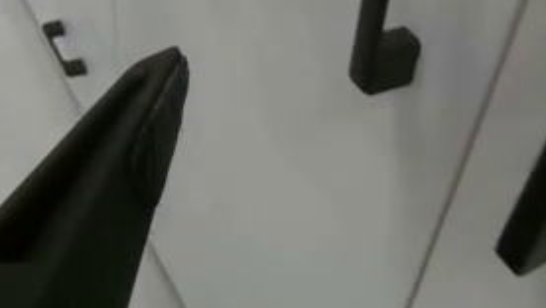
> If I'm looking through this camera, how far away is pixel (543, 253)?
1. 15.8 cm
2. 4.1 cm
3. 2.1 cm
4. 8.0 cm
1
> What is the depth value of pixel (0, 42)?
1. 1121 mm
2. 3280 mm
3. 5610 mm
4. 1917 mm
1
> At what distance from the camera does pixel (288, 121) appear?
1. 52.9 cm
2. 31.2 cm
2
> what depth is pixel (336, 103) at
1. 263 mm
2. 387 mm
1
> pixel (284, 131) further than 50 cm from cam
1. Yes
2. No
2
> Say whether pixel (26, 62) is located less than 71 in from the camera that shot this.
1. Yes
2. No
1
